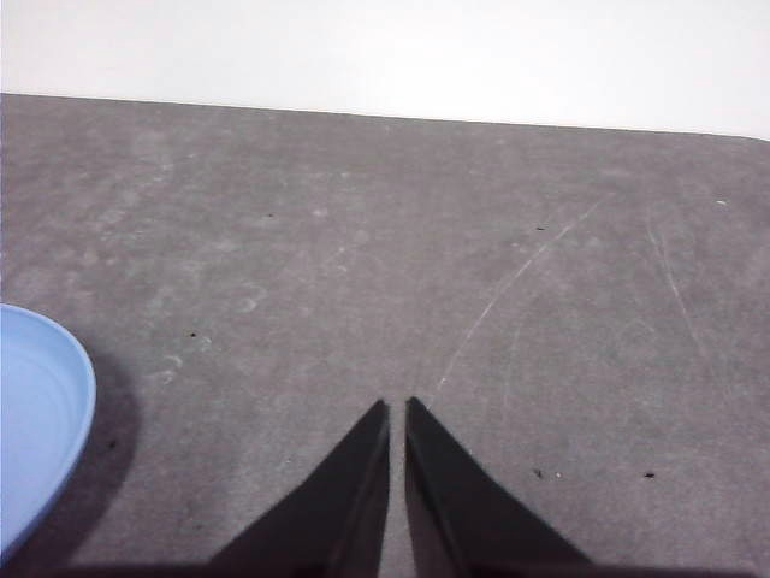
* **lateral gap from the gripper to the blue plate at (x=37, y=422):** 6.5 inches to the left
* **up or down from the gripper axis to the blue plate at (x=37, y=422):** down
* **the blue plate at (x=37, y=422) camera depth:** 9.9 inches
